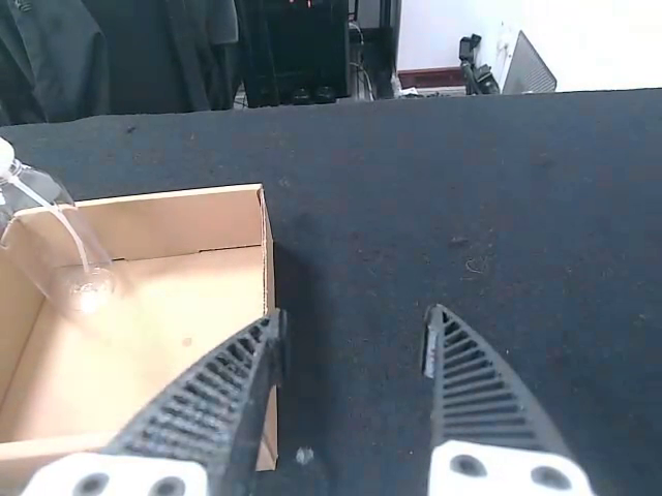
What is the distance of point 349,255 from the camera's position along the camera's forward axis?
0.950 ft

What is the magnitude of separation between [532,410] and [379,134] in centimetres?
29.8

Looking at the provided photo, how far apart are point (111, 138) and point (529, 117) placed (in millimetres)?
335

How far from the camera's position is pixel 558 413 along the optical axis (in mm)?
219

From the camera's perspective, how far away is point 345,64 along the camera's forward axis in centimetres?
132.1

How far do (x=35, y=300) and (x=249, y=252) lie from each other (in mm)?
125

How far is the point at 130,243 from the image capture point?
0.28 metres

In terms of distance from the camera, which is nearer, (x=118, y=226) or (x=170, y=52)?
(x=118, y=226)

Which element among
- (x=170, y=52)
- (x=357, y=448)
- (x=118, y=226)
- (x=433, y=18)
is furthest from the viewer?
(x=433, y=18)

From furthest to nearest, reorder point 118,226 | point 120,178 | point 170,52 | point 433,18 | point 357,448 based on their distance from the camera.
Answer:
point 433,18, point 170,52, point 120,178, point 118,226, point 357,448

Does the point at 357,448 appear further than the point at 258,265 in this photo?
No

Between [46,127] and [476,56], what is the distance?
42.98 inches

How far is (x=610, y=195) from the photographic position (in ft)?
1.00

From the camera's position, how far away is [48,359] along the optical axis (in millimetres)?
257

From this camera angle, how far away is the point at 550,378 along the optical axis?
23.0 cm

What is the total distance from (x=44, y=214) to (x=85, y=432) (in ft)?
0.35

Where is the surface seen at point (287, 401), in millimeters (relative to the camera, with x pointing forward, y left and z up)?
(233, 19, -79)

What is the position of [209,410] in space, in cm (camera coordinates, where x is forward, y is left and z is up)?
(9.3, 2.3, -3.3)

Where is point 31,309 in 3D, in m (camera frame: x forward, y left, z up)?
(0.269, 0.168, -0.038)

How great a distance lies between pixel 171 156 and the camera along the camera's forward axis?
14.47 inches

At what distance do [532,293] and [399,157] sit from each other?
0.14 metres

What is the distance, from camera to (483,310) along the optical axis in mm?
257

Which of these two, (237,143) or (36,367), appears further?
(237,143)
